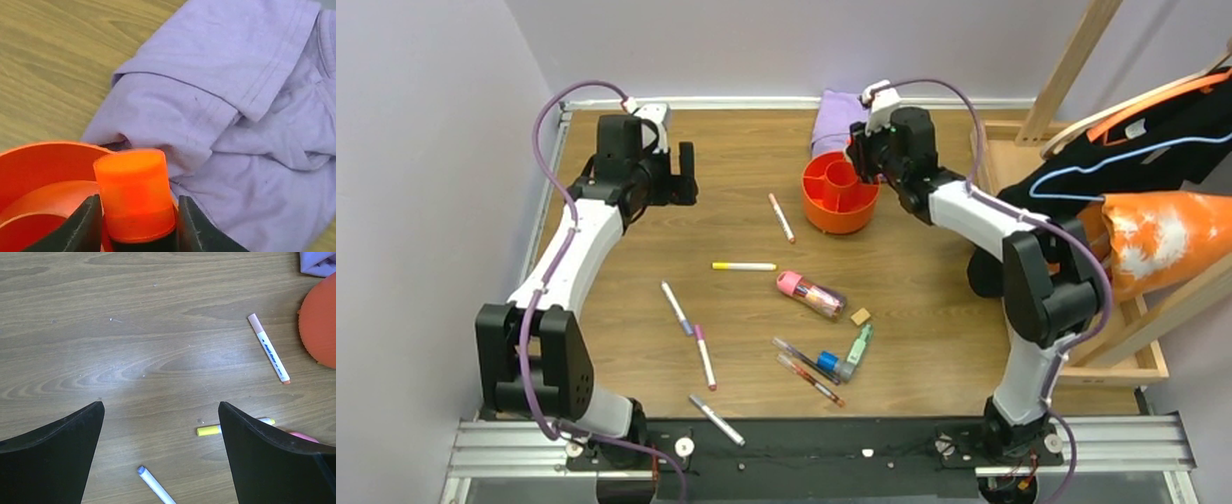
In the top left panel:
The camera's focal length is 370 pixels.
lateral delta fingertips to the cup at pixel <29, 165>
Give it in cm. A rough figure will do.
Left 7cm
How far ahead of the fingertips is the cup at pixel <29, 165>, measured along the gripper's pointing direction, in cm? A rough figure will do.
5cm
